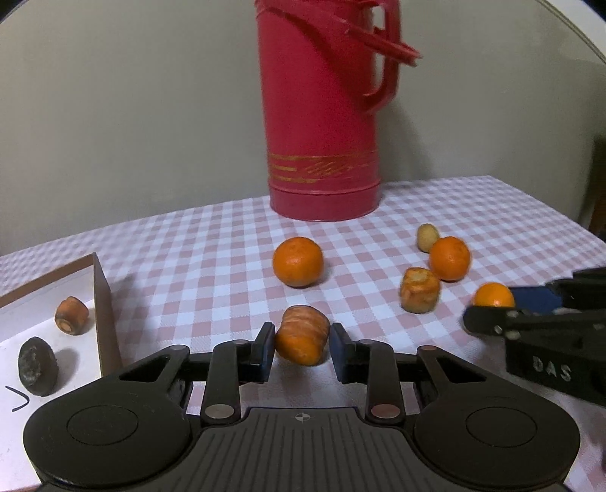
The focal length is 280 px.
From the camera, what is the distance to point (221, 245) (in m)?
0.297

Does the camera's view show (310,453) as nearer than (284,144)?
Yes

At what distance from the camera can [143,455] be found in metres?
0.040

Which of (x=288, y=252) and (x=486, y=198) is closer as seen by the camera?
(x=288, y=252)

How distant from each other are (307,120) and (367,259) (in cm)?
15.9

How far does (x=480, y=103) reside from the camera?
0.428m

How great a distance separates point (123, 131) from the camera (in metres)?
0.350

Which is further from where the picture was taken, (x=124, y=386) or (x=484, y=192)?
(x=484, y=192)

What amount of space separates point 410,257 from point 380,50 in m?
0.200

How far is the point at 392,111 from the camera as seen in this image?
41.7cm

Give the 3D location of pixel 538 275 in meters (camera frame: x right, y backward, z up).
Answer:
(0.238, -0.215, -0.015)

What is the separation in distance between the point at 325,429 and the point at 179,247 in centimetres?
29.0

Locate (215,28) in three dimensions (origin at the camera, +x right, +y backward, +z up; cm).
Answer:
(-13.3, -30.2, 34.6)

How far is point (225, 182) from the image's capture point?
0.435 m

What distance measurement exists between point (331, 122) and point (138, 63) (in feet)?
1.068

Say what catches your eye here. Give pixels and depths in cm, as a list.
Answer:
- brown box [103, 314]: 16.5 cm
- ridged orange chunk [302, 335]: 13.9 cm
- checked desk [212, 265]: 26.5 cm

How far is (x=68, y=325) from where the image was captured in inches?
6.58

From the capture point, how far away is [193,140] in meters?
0.388
